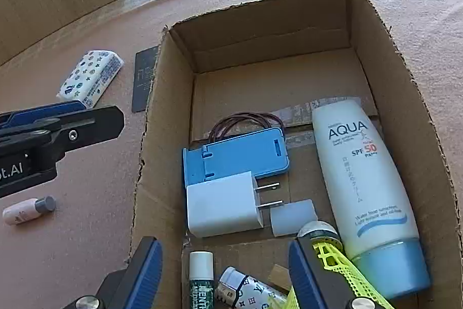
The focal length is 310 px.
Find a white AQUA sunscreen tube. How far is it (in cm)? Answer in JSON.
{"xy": [363, 187], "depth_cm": 17.3}
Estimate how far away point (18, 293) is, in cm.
25.3
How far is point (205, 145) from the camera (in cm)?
24.6
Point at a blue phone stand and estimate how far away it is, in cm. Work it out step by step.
Position in the image: (236, 159)
Opposite edges: (183, 168), (286, 149)
Apparent span = sqrt((286 - 183)^2 + (168 - 149)^2) = 105 px
Actual span ≈ 8.0 cm
Distance = focal length * actual span / apparent span = 310 * 8.0 / 105 = 23.6 cm
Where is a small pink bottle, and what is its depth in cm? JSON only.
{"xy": [27, 210], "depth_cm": 27.6}
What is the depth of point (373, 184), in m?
0.17
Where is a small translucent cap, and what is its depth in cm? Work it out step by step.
Position in the image: (291, 218)
Opposite edges: (271, 225), (315, 210)
Apparent span = sqrt((315 - 271)^2 + (225 - 210)^2) = 46 px
Actual span ≈ 3.0 cm
Distance = focal length * actual span / apparent span = 310 * 3.0 / 46 = 20.2 cm
